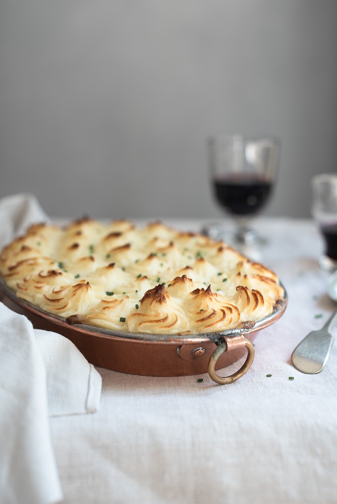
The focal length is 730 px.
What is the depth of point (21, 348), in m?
0.595
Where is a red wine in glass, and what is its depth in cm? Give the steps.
Location: (242, 192)
Endpoints: (215, 190), (270, 194)
Size in the image = √((270 - 215)² + (194 - 190)²) = 55 px
Real size ≈ 6.6 cm
Depth = focal length × real size / size in the image = 730 × 6.6 / 55 = 87.6 cm
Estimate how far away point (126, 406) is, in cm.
58.6
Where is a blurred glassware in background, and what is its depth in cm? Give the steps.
Location: (243, 179)
Endpoints: (241, 134), (245, 245)
Size in the image = √((245 - 241)² + (245 - 134)²) = 111 px
Real size ≈ 13.4 cm
Depth = focal length × real size / size in the image = 730 × 13.4 / 111 = 88.1 cm
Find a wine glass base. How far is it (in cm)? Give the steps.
Location: (248, 237)
Endpoints: (234, 235), (266, 241)
Size in the image = √((266 - 234)² + (241 - 235)²) = 33 px
Real size ≈ 3.9 cm
Depth = focal length × real size / size in the image = 730 × 3.9 / 33 = 86.3 cm
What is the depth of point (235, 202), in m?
0.879
